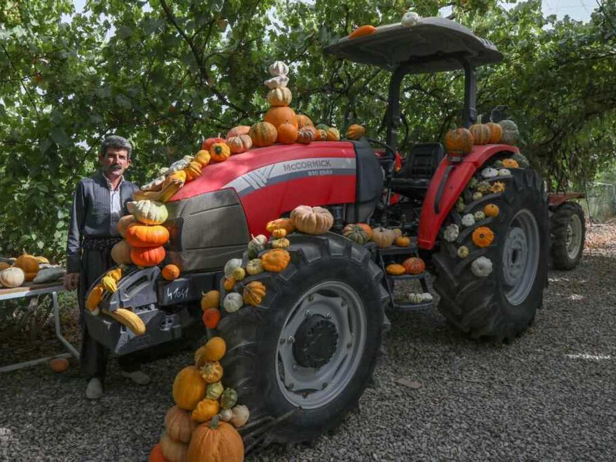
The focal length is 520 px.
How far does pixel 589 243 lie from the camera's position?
952 cm

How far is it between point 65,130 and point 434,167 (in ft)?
10.1

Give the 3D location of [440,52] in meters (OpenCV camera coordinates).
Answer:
(1.02, -1.38, 4.05)

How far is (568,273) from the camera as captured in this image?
269 inches

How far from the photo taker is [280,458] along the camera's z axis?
8.11 feet

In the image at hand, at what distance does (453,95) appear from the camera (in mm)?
7225

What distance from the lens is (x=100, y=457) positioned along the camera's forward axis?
2515 millimetres

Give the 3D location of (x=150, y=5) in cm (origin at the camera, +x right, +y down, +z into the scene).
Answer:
(-150, -215, 497)

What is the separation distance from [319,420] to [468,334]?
1767 millimetres

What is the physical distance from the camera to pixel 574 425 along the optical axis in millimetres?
2865

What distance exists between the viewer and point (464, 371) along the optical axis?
355cm

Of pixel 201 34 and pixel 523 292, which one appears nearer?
pixel 523 292

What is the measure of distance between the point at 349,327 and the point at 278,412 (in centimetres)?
64

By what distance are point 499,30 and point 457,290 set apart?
5.03 m

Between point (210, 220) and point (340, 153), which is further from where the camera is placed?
point (340, 153)

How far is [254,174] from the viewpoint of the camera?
9.54 feet

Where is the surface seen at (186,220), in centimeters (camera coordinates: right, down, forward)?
(-63, -5, 271)

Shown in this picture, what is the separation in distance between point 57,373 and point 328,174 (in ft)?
7.56

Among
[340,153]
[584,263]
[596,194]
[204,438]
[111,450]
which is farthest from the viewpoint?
[596,194]

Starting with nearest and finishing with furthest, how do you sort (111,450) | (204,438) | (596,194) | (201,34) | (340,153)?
(204,438) < (111,450) < (340,153) < (201,34) < (596,194)

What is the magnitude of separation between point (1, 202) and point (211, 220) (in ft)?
8.59

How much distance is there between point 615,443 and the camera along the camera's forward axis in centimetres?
269

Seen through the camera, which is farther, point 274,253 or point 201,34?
point 201,34
